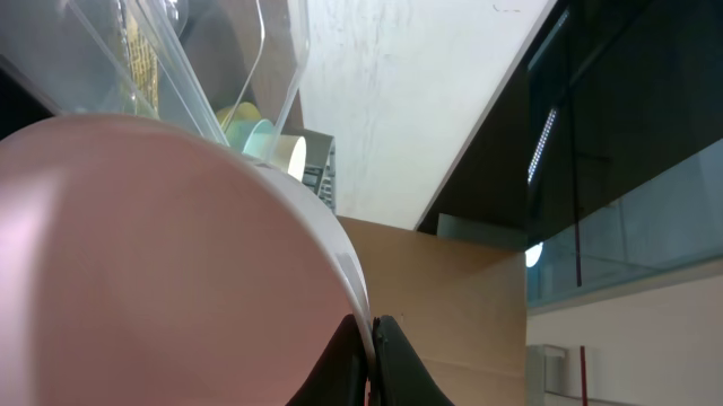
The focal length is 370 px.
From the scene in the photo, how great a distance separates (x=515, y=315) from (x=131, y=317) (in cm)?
130.9

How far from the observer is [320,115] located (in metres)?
0.795

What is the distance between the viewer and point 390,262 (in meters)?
1.262

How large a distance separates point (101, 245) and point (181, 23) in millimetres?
209

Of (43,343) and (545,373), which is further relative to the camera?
(545,373)

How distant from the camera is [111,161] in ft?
0.364

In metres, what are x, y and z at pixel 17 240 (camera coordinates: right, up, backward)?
(-0.111, -0.012, -0.117)

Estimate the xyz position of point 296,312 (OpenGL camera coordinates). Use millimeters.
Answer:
(-24, -39, -131)

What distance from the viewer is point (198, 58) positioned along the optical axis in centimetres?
26.8

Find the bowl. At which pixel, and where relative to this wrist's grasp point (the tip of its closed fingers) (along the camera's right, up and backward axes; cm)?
(148,259), offset (-7.8, 1.3, -3.8)

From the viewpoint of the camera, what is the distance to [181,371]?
0.139 metres

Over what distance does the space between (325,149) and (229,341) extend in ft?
1.571

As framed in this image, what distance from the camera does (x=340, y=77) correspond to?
0.668 metres

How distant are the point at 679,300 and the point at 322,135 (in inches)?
66.78

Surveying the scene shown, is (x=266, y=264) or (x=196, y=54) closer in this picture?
(x=266, y=264)

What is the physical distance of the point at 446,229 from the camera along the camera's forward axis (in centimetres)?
129.4

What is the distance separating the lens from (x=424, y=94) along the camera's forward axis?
26.22 inches

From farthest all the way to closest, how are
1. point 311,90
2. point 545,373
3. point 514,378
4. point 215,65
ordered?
1. point 545,373
2. point 514,378
3. point 311,90
4. point 215,65
